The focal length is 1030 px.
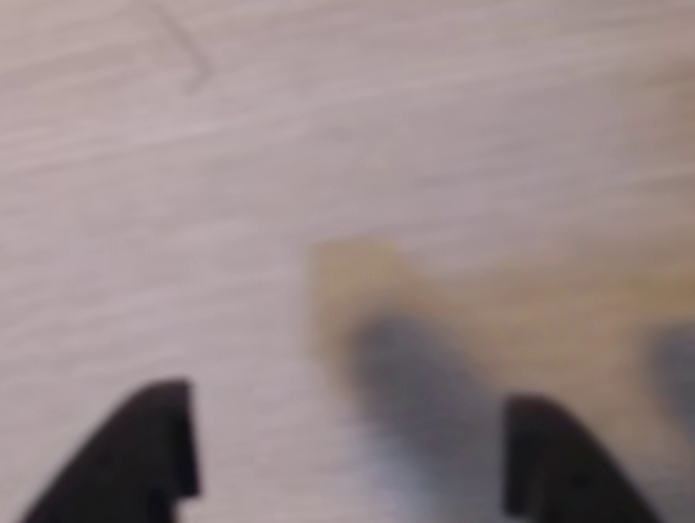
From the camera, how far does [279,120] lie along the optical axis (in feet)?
0.456

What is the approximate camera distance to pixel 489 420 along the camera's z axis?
0.141 metres

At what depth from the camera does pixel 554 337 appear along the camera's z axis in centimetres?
13.8

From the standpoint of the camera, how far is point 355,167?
0.138 m

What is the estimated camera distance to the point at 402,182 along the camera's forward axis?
0.453 feet

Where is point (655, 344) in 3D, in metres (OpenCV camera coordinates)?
(0.042, 0.011, 0.136)

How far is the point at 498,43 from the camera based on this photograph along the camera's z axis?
133 mm

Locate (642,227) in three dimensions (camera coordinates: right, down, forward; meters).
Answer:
(0.040, -0.005, 0.134)

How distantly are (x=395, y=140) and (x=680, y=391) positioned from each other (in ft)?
0.173

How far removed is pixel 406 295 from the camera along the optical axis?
14.0 cm

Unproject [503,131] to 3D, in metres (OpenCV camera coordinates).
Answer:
(0.021, -0.017, 0.135)

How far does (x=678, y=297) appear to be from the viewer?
0.442 feet

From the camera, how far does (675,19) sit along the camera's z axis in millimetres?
129

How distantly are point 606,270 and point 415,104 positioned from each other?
0.112ft

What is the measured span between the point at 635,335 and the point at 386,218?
0.038m
